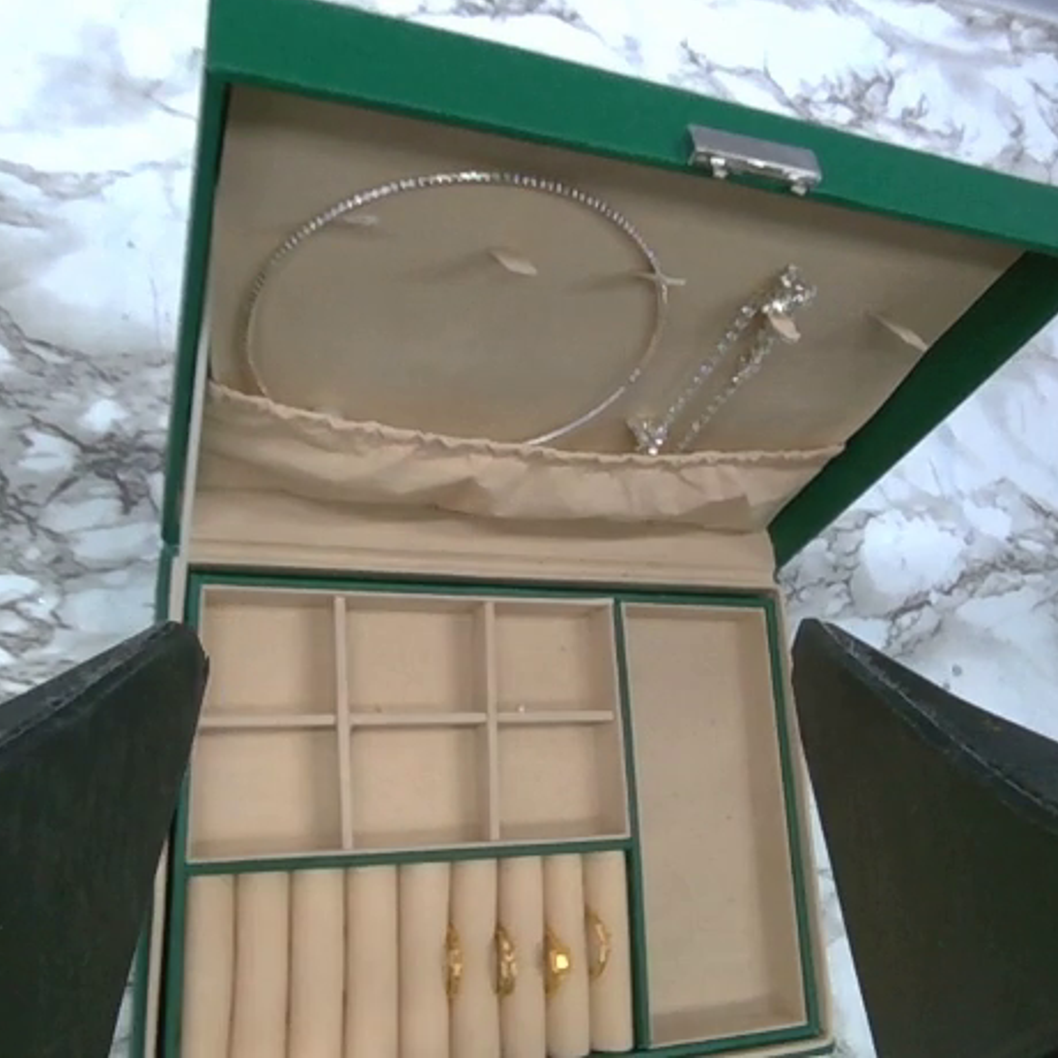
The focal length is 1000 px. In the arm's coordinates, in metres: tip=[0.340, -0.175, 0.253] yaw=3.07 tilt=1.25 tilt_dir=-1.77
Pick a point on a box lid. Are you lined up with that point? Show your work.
Box lid: pixel (353, 102)
Going straight down, the gripper lands at: (296, 772)
Gap right in the image ~ -0.025 m (measured parallel to the ground, though from here the point appears right of the landing spot)
Gap up in the image ~ 0.109 m
Image right, in the arm's axes = (cos(yaw), sin(yaw)) = (cos(3.07), sin(3.07)) = (-0.997, 0.072)
Image up, in the arm's axes = (-sin(yaw), cos(yaw)) = (-0.072, -0.997)
Move = gap right * image right + gap up * image up = -0.025 * (-0.997, 0.072) + 0.109 * (-0.072, -0.997) = (0.017, -0.110) m
Goal = tip + move = (0.340, -0.175) + (0.017, -0.110) = (0.357, -0.285) m
Length of the move = sqrt(0.017**2 + (-0.110)**2) = 0.111 m
Lined up (within 0.02 m)? 0.111 >= 0.02, so no
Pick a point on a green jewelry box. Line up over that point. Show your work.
Green jewelry box: pixel (596, 309)
Going straight down, the gripper lands at: (296, 772)
Gap right in the image ~ 0.058 m
Gap up in the image ~ 0.121 m
Image right, in the arm's axes = (cos(yaw), sin(yaw)) = (cos(3.07), sin(3.07)) = (-0.997, 0.072)
Image up, in the arm's axes = (-sin(yaw), cos(yaw)) = (-0.072, -0.997)
Move = gap right * image right + gap up * image up = 0.058 * (-0.997, 0.072) + 0.121 * (-0.072, -0.997) = (-0.067, -0.116) m
Goal = tip + move = (0.340, -0.175) + (-0.067, -0.116) = (0.273, -0.291) m
Length of the move = sqrt((-0.067)**2 + (-0.116)**2) = 0.134 m
Lined up to begin with (within 0.02 m)? 0.134 >= 0.02, so no
